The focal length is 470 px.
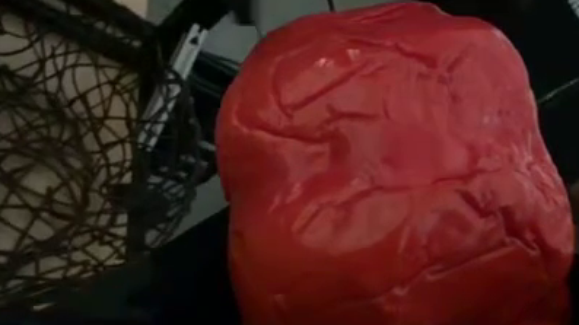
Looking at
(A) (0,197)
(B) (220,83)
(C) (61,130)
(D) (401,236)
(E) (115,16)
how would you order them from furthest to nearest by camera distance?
(B) (220,83), (E) (115,16), (C) (61,130), (A) (0,197), (D) (401,236)

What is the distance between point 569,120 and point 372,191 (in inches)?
90.27

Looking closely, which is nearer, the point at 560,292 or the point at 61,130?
the point at 560,292

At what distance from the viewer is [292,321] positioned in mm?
70

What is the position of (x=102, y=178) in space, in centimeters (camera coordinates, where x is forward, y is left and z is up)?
(49.6, 18.5, -1.6)

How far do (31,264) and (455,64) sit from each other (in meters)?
0.422

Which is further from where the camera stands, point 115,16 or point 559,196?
point 115,16

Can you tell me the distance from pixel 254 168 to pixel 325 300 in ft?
0.076

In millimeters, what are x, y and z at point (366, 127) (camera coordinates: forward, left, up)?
(72, -12, 5)

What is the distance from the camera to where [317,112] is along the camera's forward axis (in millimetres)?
74

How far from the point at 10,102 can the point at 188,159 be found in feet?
0.564

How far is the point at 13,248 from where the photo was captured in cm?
41.1

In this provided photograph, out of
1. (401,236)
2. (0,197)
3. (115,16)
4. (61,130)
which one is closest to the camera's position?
(401,236)

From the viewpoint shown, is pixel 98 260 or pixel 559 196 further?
pixel 98 260

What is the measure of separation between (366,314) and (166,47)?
55.1 centimetres

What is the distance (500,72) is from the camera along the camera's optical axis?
0.252 ft

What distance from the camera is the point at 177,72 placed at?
0.550 meters

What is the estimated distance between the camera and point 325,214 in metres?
0.068

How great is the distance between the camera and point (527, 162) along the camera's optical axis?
72mm

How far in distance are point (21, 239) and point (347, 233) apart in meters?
0.422

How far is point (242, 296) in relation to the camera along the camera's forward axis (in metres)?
0.074

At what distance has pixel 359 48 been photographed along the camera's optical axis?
75 mm

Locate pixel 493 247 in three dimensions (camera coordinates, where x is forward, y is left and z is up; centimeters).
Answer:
(6.7, -3.0, -1.3)
